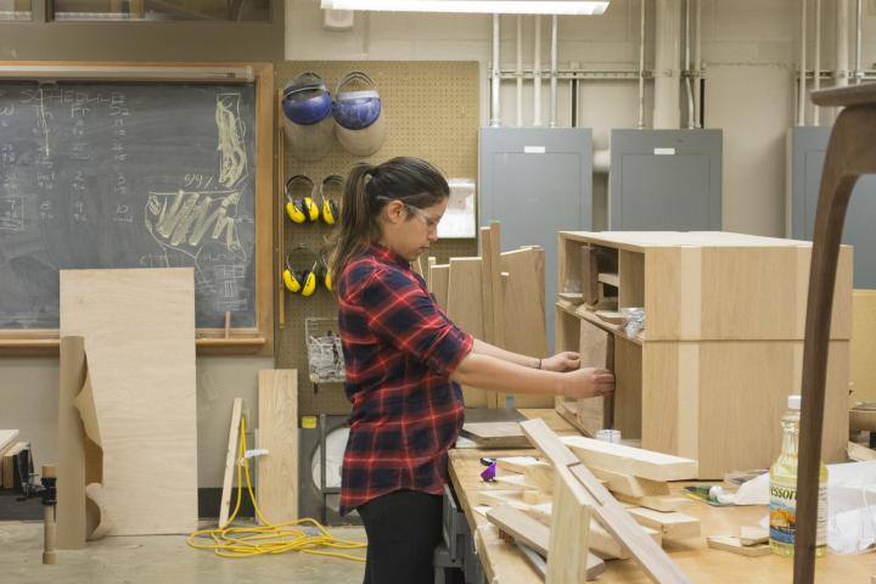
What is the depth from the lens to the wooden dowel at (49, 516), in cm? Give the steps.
Opposite edges: (49, 466), (49, 565)
True span across the view ≈ 37.8 cm
Apparent span = 565 - 466 = 99 px
Focal length ≈ 1070 px
Distance = focal length · true span / apparent span = 1070 · 37.8 / 99 = 408.5 cm
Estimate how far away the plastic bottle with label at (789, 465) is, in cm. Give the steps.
Opposite edges: (794, 395), (792, 553)
True span across the view ≈ 25.9 cm
Apparent span = √((794 - 792)² + (553 - 395)²) = 158 px
Distance = focal length · true span / apparent span = 1070 · 25.9 / 158 = 175.4 cm
